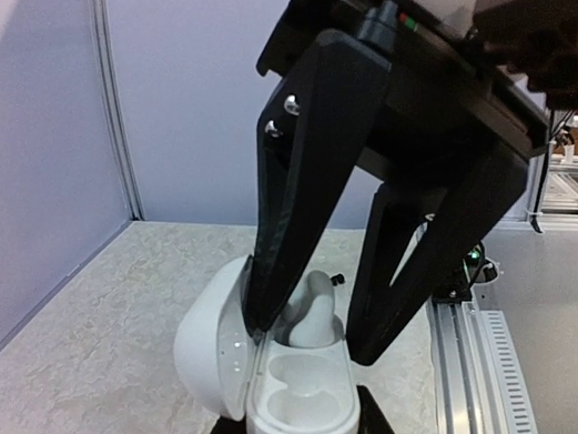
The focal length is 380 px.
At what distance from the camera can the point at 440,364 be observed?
46.3 centimetres

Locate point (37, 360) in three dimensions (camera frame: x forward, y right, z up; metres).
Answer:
(0.502, -0.419, -0.239)

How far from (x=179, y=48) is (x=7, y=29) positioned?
390mm

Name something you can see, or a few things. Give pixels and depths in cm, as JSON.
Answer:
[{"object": "white earbud", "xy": [315, 309], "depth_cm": 10.0}, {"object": "lid", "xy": [212, 352], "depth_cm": 7.1}, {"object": "white charging case", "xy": [298, 410], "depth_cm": 7.1}]

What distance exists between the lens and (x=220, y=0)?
2.338 ft

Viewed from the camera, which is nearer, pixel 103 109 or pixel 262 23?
pixel 262 23

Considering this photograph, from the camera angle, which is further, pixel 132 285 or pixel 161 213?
pixel 161 213

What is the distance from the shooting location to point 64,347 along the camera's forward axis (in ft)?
1.737

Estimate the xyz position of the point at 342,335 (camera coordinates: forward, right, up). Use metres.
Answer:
(0.100, 0.015, -0.033)

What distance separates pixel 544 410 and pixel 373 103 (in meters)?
0.489

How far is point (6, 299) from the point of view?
569 millimetres

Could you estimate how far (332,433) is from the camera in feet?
0.209

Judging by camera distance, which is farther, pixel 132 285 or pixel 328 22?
pixel 132 285

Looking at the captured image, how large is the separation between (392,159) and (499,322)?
1.669 ft

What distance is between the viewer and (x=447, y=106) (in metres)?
0.095

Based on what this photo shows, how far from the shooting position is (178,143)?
0.889 metres

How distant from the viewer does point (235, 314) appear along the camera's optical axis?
8.5 centimetres

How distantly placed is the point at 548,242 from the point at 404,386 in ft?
1.666
